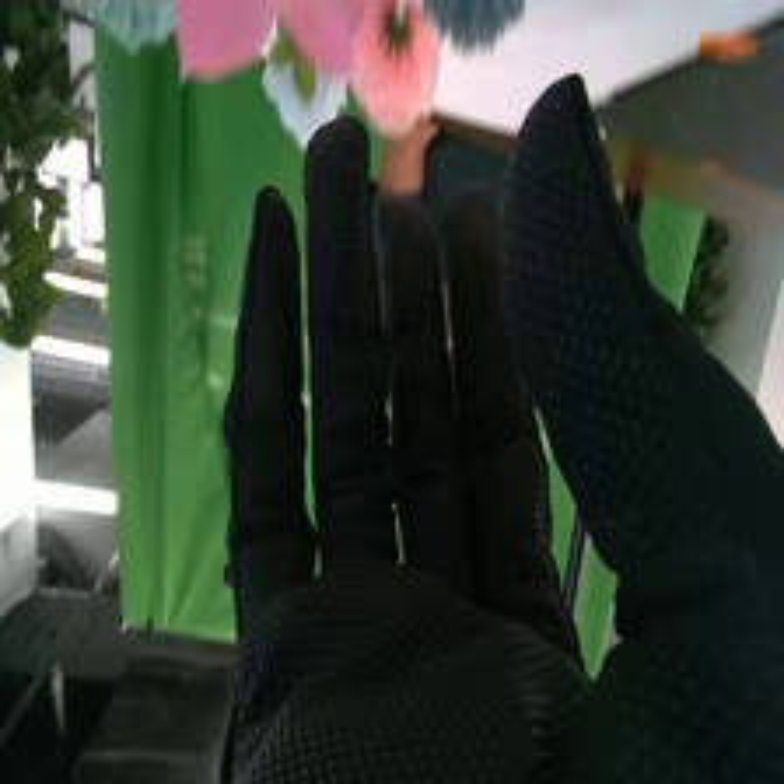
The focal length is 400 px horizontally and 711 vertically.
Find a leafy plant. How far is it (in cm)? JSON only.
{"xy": [40, 113], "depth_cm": 220.3}
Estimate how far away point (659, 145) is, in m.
0.263
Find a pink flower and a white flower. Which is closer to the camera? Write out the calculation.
Pink flower: pixel (397, 54), depth ≈ 18.6 cm
White flower: pixel (299, 117), depth ≈ 22.4 cm
Depths: 18.6 < 22.4
Closer: pink flower
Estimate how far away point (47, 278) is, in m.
2.448
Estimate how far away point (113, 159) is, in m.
1.162
